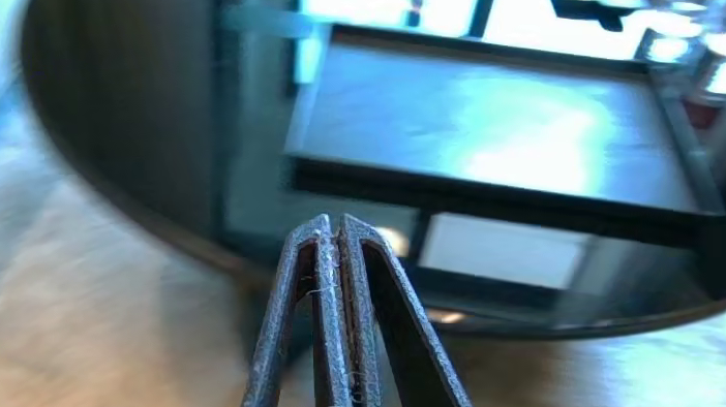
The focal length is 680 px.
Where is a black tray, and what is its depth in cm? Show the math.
Position in the image: (448, 124)
Edges: (296, 104), (707, 160)
Apparent size = √((707 - 296)² + (160 - 104)²) = 415 px
Physical size ≈ 37.7 cm
Depth = focal length · physical size / apparent size = 680 · 37.7 / 415 = 61.8 cm
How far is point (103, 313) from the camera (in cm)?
102.3
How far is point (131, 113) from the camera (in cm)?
61.6
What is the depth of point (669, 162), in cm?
60.6
